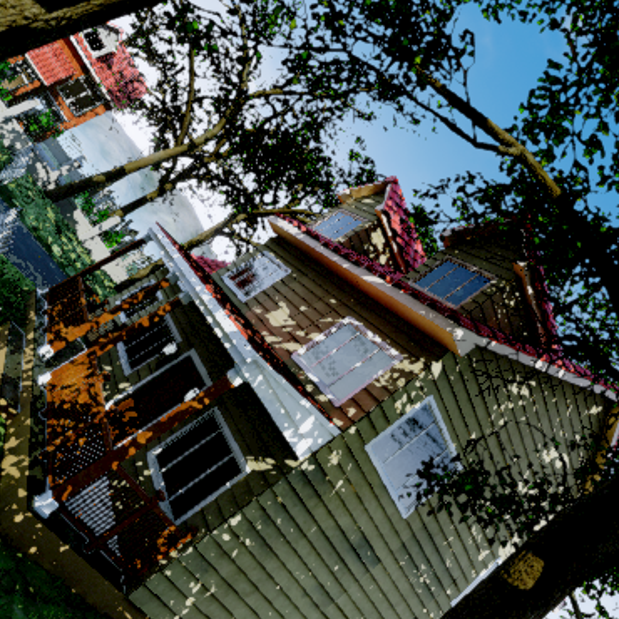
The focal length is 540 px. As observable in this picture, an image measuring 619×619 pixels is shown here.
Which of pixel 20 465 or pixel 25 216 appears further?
pixel 25 216

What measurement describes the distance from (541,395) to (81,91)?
1703 inches

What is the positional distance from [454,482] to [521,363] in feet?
10.6

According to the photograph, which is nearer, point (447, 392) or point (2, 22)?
point (2, 22)

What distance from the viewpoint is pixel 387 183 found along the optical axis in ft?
47.6

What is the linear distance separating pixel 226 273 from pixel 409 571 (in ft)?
27.7

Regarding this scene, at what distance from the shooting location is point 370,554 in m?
9.56

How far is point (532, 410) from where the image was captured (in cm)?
1014

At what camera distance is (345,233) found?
13.7 m

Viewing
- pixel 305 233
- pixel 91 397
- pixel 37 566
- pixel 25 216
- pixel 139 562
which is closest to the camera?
pixel 37 566

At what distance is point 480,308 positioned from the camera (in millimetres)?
9270

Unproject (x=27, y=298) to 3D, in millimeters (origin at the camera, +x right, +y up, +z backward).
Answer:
(-6314, 296, -13059)

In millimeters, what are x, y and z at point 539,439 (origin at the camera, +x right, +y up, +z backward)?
(4676, -2613, -10550)

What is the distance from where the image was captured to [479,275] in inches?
393

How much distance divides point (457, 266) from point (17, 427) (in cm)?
785

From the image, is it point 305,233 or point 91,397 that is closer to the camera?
point 91,397

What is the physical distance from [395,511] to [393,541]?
0.66 meters

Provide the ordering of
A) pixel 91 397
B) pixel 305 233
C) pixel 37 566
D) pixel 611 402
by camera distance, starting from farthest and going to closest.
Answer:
1. pixel 305 233
2. pixel 611 402
3. pixel 91 397
4. pixel 37 566

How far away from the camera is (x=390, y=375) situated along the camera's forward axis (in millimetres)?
8826

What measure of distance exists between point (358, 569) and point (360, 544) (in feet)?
1.78

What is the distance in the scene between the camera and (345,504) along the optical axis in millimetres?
8891

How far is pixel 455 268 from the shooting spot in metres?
10.5

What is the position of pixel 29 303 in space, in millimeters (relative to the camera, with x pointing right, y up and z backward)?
(-6147, 178, -12796)
